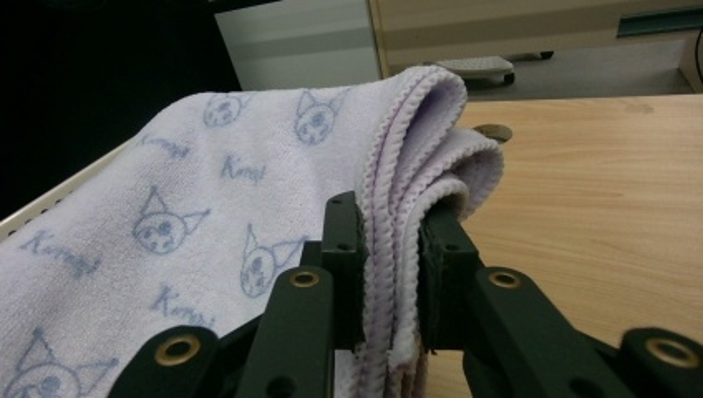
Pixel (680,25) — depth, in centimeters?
104.2 centimeters
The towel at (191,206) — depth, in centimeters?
13.0 centimeters
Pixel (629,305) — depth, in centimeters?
22.0 centimeters
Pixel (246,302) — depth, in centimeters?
9.7 centimeters
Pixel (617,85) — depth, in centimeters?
151.2 centimeters
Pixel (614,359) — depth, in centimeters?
6.0 centimeters
